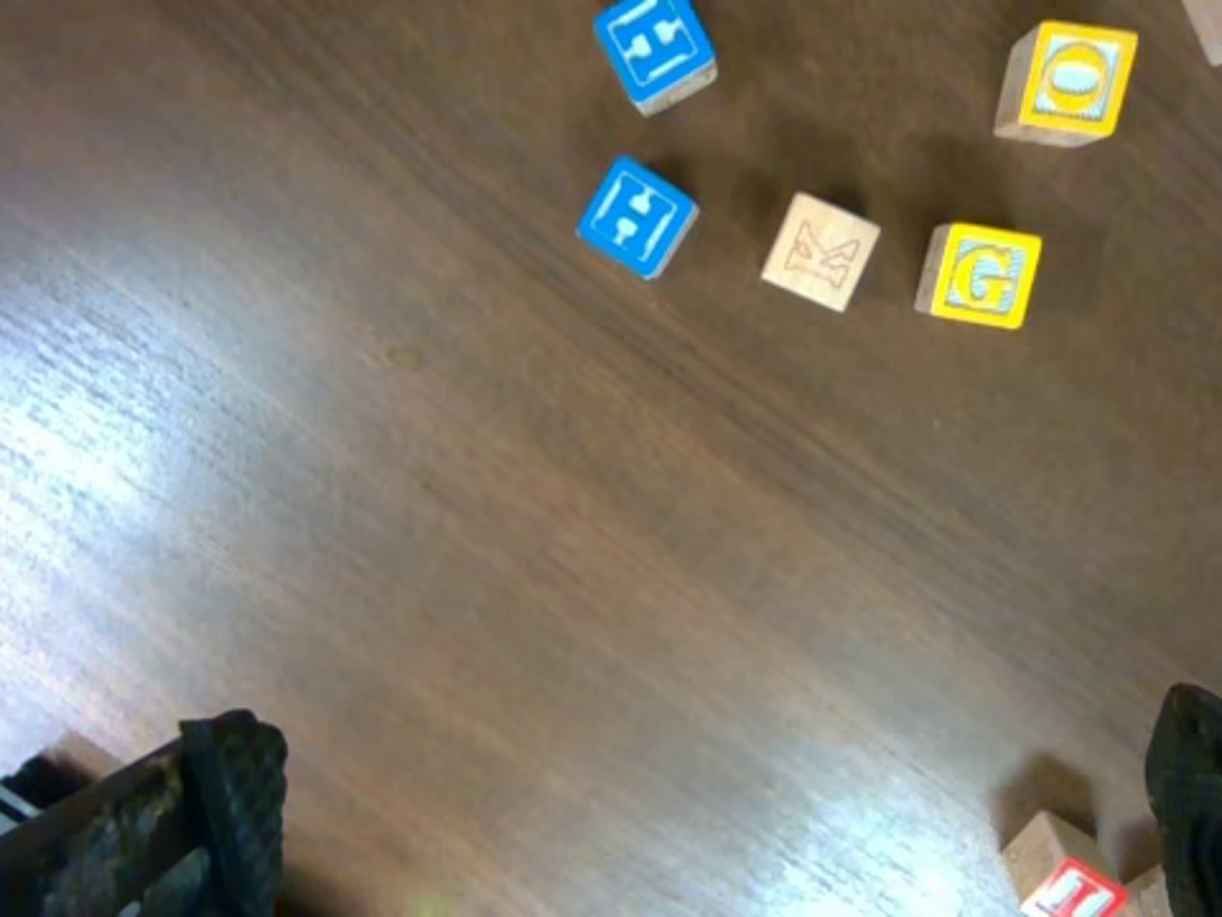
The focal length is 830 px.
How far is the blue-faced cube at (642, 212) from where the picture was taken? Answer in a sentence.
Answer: Judging by eye, the blue-faced cube at (642, 212) is 0.279 m from the camera.
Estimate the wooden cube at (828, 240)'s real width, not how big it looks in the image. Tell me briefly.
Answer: The width of the wooden cube at (828, 240) is 0.030 m.
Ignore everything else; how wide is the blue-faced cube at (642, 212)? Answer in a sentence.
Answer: To grasp the blue-faced cube at (642, 212), the gripper must open about 0.032 m.
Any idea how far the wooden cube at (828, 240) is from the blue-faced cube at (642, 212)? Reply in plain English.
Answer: Straight-line distance, the wooden cube at (828, 240) to the blue-faced cube at (642, 212): 0.063 m.
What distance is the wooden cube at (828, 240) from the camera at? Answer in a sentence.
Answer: Along the camera's viewing axis, the wooden cube at (828, 240) is 0.275 m out.
